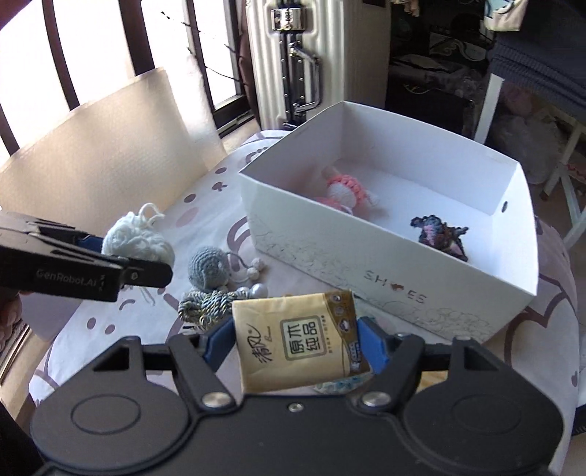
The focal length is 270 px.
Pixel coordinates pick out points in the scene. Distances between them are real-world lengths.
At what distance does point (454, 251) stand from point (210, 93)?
60.6 cm

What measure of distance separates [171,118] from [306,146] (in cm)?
28.4

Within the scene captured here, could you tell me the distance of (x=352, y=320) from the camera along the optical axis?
132mm

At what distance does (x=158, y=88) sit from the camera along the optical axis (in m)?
0.389

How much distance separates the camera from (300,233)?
27.1 cm

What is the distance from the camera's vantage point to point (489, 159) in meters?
0.320

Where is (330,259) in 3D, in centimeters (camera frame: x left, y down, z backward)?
(-3.2, 0.6, -27.5)

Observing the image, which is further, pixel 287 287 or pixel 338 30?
pixel 338 30

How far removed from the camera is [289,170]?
0.353 meters

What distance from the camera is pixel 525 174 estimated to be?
711 mm

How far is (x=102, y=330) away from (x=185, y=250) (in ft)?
0.553

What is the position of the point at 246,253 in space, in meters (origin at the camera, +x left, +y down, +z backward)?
(0.069, 0.000, -0.353)

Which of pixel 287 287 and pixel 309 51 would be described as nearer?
pixel 287 287

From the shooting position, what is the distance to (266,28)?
0.410 meters

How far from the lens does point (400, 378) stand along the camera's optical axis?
0.064 metres

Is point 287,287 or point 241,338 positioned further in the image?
point 287,287

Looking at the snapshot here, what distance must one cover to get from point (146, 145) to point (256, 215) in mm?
289

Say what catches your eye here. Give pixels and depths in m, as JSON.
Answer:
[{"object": "tan tissue pack", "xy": [299, 344], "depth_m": 0.124}, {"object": "pink knitted doll", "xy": [344, 188], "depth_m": 0.351}, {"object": "open white box", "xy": [385, 252], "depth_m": 0.223}]
